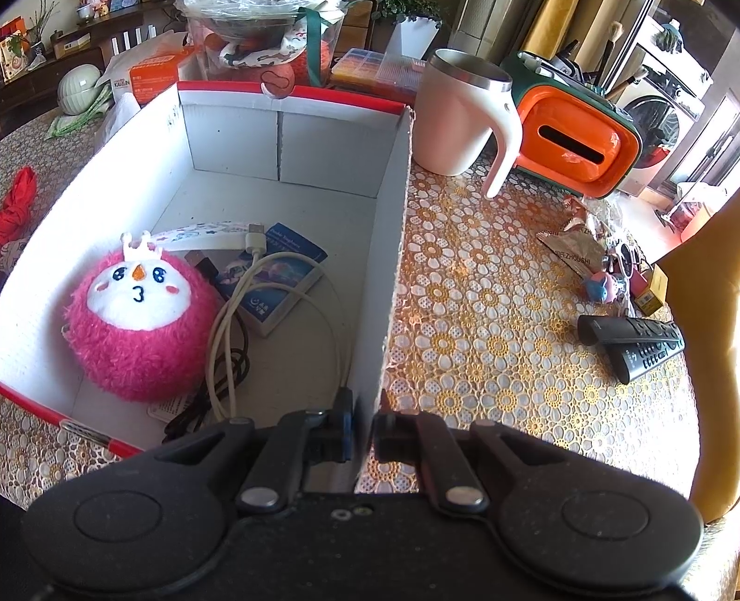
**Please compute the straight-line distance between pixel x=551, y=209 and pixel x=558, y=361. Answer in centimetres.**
My estimate is 21.4 centimetres.

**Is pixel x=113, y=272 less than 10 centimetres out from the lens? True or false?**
False.

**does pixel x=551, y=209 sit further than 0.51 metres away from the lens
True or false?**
False.

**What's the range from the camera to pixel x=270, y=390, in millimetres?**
Looks like 217 millimetres.

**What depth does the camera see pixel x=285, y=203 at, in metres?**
Looks like 0.303 metres.

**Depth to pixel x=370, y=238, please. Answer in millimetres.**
It's about 296 millimetres away.

